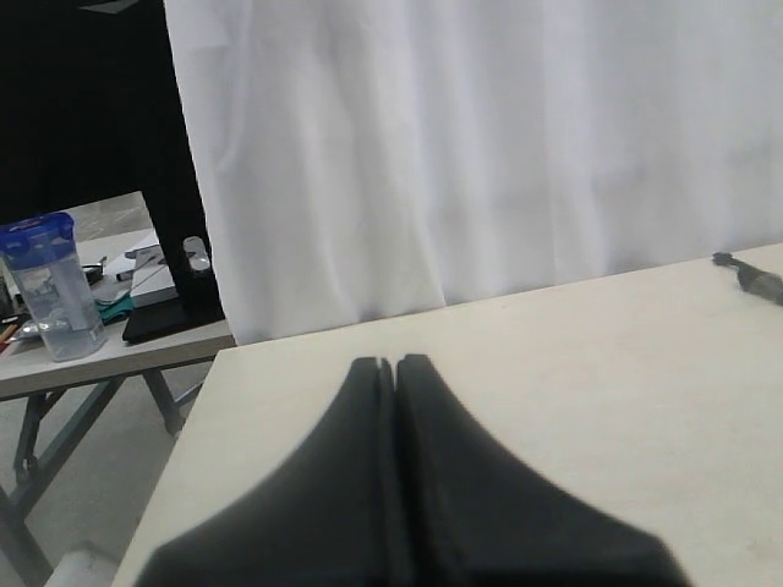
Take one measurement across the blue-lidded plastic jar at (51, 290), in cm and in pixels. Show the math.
True span: about 18.2 cm
Edge pixels: (31, 220), (71, 358)
Span in pixels = sqrt((71 - 31)^2 + (358 - 220)^2) = 144 px
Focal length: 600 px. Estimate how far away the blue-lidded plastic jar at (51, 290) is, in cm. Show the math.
Distance = focal length * true span / span in pixels = 600 * 18.2 / 144 = 75.8 cm
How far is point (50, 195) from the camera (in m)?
0.806
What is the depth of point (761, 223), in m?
0.717
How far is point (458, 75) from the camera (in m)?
0.641
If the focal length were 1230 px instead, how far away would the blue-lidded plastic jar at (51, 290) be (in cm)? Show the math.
Distance = focal length * true span / span in pixels = 1230 * 18.2 / 144 = 155.5 cm
